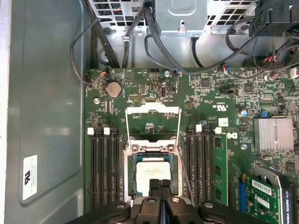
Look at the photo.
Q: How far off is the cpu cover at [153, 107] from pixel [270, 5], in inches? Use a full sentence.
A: Going straight from pixel [270, 5] to the cpu cover at [153, 107] covers 6.5 inches.
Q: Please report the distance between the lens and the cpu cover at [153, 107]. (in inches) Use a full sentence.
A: Looking through the camera, the cpu cover at [153, 107] is about 9.9 inches away.
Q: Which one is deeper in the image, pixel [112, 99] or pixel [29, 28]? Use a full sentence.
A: Measured from the camera, the farther of pixel [29, 28] and pixel [112, 99] is pixel [112, 99].
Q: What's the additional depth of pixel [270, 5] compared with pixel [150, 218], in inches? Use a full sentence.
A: How much farther pixel [270, 5] is than pixel [150, 218] from the camera: 3.7 inches.
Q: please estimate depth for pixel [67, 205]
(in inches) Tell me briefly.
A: Pixel [67, 205] lies at roughly 8.1 inches from the camera.
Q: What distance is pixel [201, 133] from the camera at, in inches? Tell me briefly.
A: The distance between the lens and pixel [201, 133] is 9.7 inches.
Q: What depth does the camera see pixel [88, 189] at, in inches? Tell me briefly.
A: The photo places pixel [88, 189] at a depth of 9.7 inches.
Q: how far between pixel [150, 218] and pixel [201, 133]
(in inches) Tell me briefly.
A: The estimated distance from pixel [201, 133] to pixel [150, 218] is 6.7 inches.
